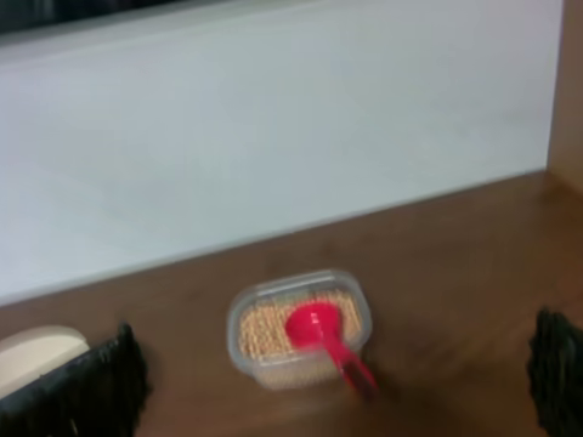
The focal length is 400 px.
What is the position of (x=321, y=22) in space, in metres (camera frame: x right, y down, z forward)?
(0.043, -0.277, 0.552)

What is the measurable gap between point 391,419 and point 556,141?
0.583 metres

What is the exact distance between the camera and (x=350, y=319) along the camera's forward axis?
45.4 cm

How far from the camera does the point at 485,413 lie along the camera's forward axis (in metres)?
0.381

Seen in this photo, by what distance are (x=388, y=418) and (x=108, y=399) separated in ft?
1.255

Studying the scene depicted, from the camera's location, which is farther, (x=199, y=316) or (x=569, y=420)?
(x=199, y=316)

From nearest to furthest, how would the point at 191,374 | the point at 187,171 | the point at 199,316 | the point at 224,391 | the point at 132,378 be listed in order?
1. the point at 132,378
2. the point at 224,391
3. the point at 191,374
4. the point at 199,316
5. the point at 187,171

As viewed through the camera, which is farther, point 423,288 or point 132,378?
point 423,288

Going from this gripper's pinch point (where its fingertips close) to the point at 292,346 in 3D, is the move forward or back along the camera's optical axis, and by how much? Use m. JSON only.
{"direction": "forward", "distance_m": 0.344}

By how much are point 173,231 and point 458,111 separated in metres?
0.525

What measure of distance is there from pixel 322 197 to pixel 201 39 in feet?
1.019

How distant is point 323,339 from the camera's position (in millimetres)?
413

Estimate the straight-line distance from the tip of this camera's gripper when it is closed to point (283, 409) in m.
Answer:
0.385

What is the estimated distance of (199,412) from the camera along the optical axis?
458 mm

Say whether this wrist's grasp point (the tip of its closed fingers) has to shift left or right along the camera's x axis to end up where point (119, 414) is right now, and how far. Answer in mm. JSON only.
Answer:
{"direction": "left", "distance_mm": 47}

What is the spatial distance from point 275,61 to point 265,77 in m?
0.026

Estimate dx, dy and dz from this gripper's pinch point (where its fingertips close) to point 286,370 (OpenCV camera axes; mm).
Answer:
(-13, 129, 330)

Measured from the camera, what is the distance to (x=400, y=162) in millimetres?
679

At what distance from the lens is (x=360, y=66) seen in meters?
0.587

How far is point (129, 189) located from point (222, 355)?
0.299 meters

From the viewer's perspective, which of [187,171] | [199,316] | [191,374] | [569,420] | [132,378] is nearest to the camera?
[569,420]

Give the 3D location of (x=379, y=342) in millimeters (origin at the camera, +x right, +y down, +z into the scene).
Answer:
(110, 154, 481)

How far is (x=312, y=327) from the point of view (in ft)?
1.482

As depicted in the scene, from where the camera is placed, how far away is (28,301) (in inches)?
27.83

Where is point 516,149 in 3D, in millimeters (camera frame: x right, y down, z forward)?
(421, -128, 699)

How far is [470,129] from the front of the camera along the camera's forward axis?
0.665m
